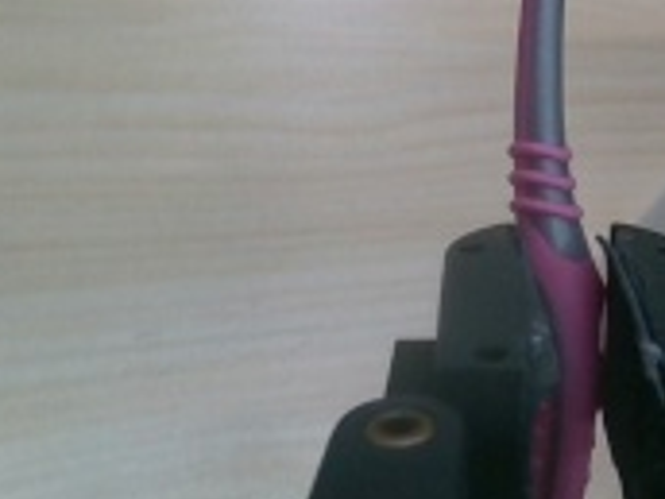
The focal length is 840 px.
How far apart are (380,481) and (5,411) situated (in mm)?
168

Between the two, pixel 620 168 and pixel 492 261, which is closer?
pixel 492 261

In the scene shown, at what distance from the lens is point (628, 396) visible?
84mm

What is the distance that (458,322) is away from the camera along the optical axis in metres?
0.083

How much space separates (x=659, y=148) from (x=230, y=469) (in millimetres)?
191

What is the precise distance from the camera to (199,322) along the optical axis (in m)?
0.231

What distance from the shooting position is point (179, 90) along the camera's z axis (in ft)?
0.865

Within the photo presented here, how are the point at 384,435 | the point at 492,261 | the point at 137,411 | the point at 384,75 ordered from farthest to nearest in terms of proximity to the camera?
the point at 384,75 > the point at 137,411 > the point at 492,261 > the point at 384,435

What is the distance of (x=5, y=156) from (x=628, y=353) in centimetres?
20.0

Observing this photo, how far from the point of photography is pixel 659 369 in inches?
2.99

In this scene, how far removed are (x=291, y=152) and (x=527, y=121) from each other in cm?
16.9

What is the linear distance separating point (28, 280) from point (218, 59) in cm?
9.0

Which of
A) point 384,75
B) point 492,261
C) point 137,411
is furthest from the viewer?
point 384,75

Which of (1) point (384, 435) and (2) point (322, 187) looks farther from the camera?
(2) point (322, 187)

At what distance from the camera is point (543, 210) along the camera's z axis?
3.78 inches

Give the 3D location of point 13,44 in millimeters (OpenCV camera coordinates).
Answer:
(-90, -59, 259)

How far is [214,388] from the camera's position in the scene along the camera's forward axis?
0.735 ft

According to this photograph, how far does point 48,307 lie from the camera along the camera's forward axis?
0.225 metres

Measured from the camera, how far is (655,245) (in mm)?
96

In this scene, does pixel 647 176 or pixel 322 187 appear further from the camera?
pixel 647 176

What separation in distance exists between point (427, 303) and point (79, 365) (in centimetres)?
9.4

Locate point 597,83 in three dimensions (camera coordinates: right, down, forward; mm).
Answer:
(100, -63, 305)

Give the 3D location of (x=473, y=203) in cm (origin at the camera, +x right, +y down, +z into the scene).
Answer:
(4.6, -1.5, 26.8)
